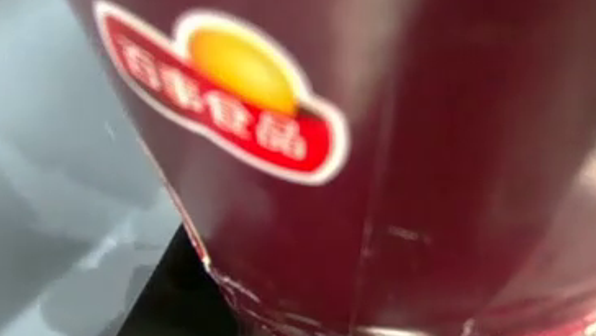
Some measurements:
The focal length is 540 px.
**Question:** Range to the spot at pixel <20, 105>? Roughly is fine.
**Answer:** 25 cm

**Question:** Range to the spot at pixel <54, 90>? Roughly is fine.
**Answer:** 25 cm

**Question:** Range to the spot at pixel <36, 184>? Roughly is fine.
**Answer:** 24 cm

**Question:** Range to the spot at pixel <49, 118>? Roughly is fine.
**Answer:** 25 cm

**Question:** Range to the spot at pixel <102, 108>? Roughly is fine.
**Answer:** 25 cm

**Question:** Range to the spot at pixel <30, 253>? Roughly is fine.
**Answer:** 22 cm

